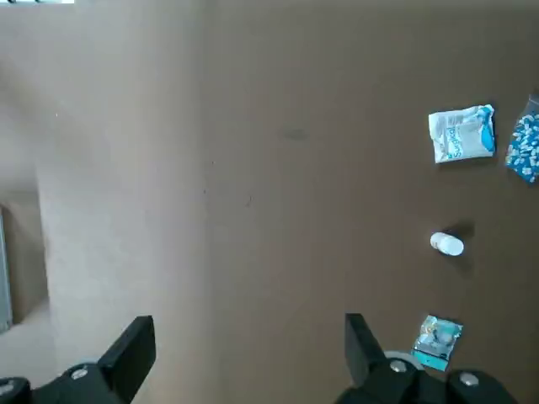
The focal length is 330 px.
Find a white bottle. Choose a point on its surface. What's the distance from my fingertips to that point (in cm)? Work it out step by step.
Where the fingertips would meet: pixel (252, 317), depth: about 15.6 cm
White bottle: pixel (448, 244), depth: about 56.5 cm
Ahead = object depth - fingertip depth = 56.5 - 15.6 = 40.9 cm
Right of the fingertips: about 31.9 cm
Down from the fingertips: about 1.7 cm
Straight-line distance = sqrt(ahead^2 + right^2 + down^2) = sqrt(40.9^2 + 31.9^2 + 1.7^2) = 51.9 cm
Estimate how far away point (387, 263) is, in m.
0.614
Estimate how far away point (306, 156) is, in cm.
59.7
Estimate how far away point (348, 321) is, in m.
0.133
